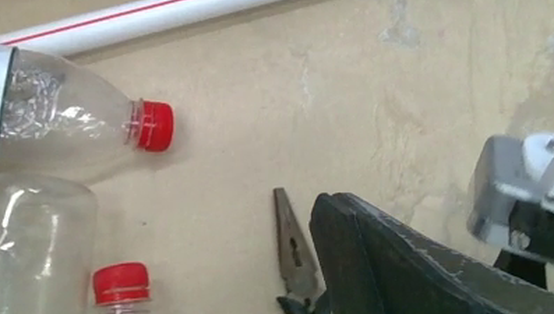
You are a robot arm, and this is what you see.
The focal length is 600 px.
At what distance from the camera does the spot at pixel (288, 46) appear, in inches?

roughly 17.0 in

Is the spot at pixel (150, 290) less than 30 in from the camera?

yes

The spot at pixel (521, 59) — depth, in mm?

roughly 467 mm

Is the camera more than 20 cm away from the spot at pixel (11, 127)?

yes

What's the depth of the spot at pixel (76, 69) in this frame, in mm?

roughly 353 mm

